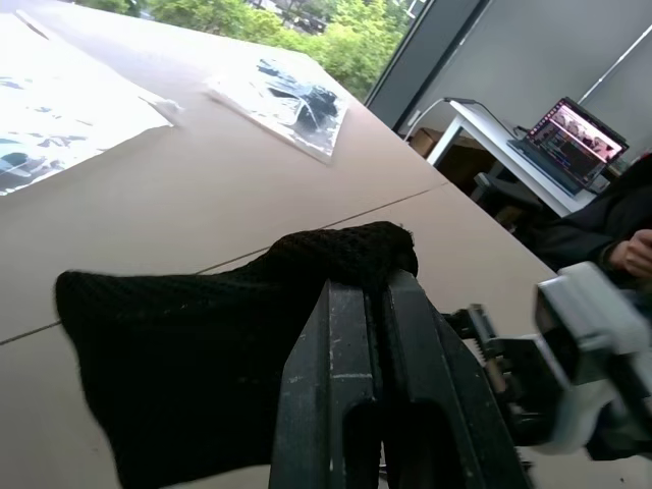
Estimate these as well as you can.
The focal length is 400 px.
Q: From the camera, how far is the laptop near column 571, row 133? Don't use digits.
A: One hundred forty-three centimetres.
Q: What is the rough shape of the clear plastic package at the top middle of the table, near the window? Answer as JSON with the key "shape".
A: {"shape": "rectangle"}
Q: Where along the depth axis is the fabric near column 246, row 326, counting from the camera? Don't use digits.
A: Eleven centimetres.
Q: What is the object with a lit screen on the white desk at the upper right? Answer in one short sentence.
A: It is an open laptop.
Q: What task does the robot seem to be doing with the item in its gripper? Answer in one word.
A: Folding
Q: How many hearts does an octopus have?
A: Three hearts
